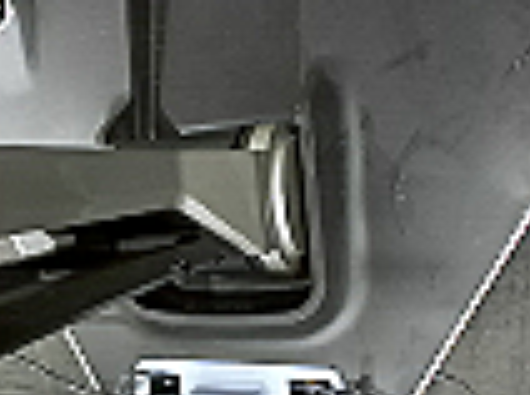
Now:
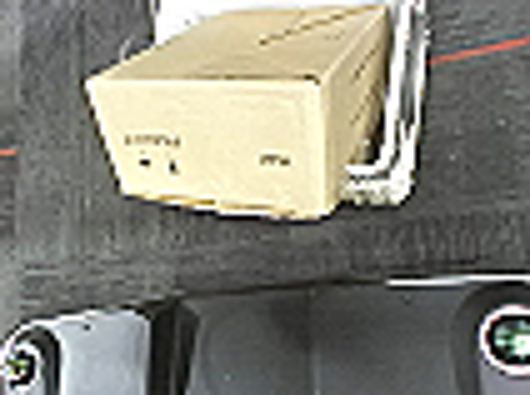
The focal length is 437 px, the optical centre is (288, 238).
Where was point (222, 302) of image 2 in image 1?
out of view
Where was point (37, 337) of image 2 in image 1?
out of view
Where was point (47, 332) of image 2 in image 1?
out of view
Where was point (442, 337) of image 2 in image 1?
out of view
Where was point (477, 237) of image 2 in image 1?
out of view
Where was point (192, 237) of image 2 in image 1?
out of view
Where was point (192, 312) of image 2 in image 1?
out of view
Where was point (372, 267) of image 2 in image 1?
out of view
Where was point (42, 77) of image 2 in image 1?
out of view
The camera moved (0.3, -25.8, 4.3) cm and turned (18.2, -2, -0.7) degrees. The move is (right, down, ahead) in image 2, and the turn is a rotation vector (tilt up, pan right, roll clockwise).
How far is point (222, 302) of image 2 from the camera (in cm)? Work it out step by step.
Same point in image 1: out of view, so can't triangulate
Depth: about 51.3 cm
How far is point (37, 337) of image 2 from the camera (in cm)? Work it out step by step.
Same point in image 1: out of view, so can't triangulate
Depth: about 53.1 cm
